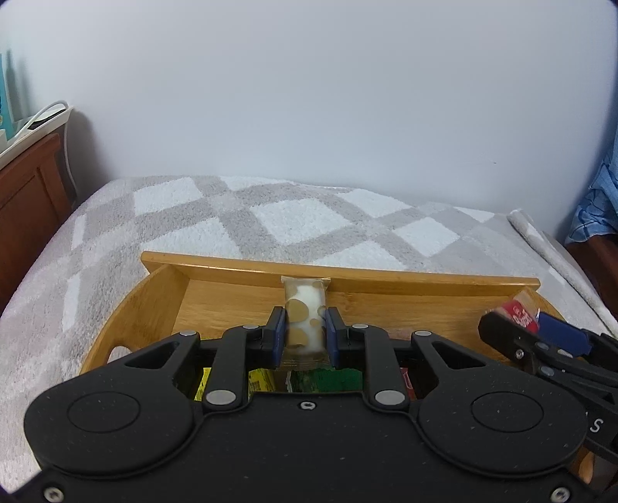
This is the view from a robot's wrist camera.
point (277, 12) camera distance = 26.6 cm.
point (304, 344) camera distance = 13.3 cm.
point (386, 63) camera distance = 30.6 cm.
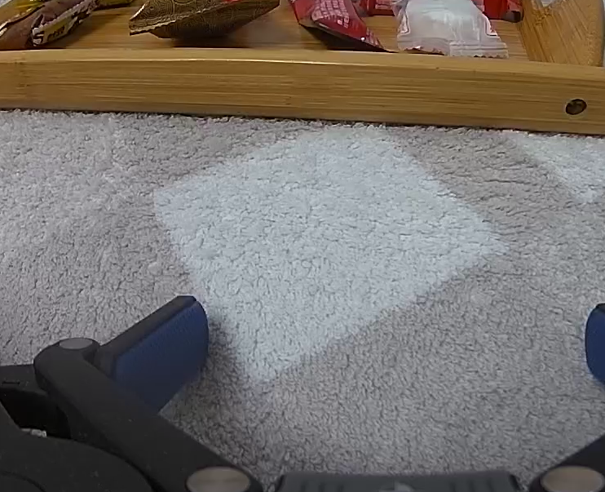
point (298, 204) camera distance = 19.5 cm.
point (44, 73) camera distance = 23.3 cm.
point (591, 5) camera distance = 22.0 cm.
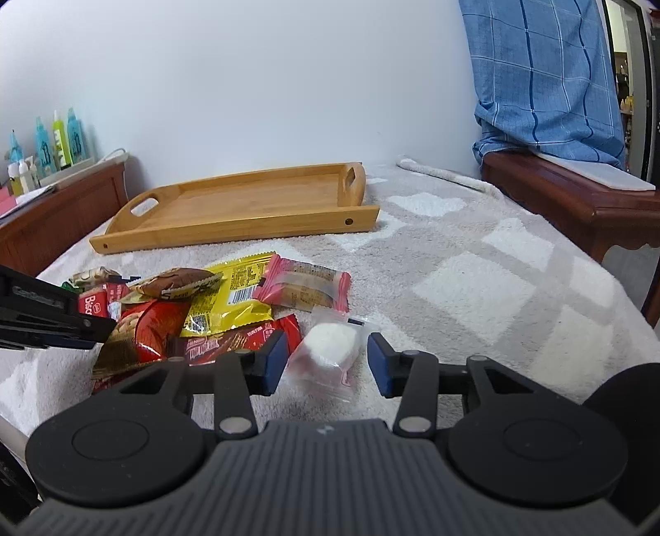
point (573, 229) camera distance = 33.5 cm.
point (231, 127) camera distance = 70.2 cm.
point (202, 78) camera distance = 63.5 cm.
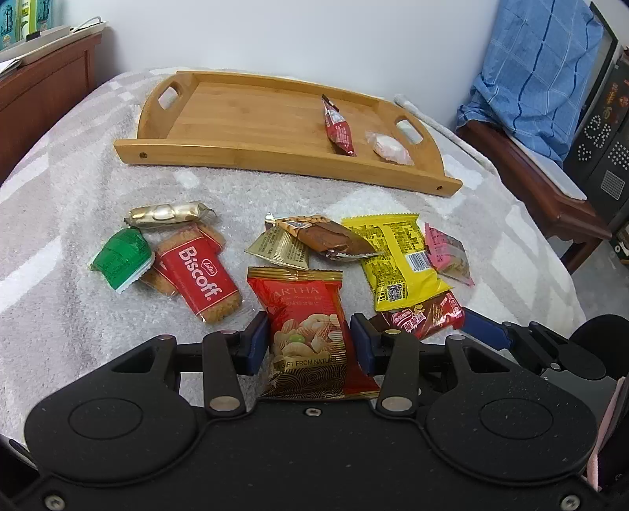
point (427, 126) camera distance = 55.5 cm.
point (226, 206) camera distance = 23.7 cm.
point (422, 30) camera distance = 54.0 cm.
